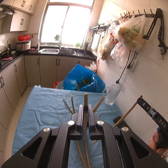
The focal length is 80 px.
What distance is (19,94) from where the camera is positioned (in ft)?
3.768

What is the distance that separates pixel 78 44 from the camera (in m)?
1.806

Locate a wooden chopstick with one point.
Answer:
[85, 98]

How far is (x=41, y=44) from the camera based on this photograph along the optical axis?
1642mm

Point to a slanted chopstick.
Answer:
[126,114]

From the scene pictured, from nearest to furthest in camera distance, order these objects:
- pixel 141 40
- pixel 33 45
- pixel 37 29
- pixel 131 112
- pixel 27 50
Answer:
1. pixel 141 40
2. pixel 131 112
3. pixel 27 50
4. pixel 37 29
5. pixel 33 45

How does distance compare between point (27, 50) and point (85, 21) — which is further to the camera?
point (85, 21)

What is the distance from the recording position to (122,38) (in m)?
0.485

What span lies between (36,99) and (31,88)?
4.355 ft

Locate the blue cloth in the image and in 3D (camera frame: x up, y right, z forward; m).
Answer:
[45, 112], at (-0.169, -0.235, 0.416)

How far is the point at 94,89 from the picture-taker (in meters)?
0.750

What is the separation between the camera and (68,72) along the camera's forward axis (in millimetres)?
1536

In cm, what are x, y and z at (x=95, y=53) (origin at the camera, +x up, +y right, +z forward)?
(60.8, 23.2, 152.3)

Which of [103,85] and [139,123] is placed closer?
[139,123]

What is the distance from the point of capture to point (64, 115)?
1.445ft

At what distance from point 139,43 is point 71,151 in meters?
0.810

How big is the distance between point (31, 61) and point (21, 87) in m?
0.543

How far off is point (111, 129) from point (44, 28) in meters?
2.223

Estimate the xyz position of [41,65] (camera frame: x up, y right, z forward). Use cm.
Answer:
(36.0, -82.5, 134.9)

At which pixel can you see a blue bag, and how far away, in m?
(84, 81), 0.945 m

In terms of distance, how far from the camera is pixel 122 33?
44.9 centimetres
